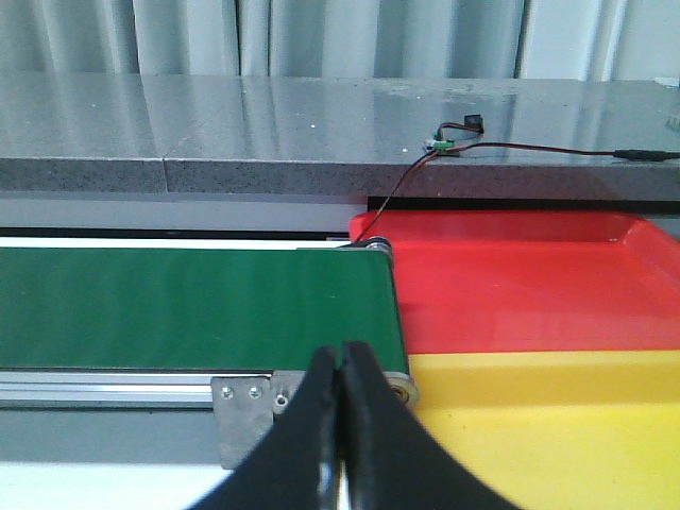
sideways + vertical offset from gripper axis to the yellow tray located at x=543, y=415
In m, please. Aligning the claw with the yellow tray located at x=543, y=415 in the gripper's frame takes 0.134 meters right and 0.162 meters down.
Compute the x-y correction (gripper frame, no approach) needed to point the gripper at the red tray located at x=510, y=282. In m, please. To line the gripper up with the red tray located at x=510, y=282 in its own frame, it should move 0.165 meters right and 0.146 meters down.
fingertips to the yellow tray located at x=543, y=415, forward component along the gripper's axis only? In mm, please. Still 193 millimeters.
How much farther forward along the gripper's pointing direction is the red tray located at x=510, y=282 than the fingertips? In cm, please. About 37.2 centimeters along the axis.
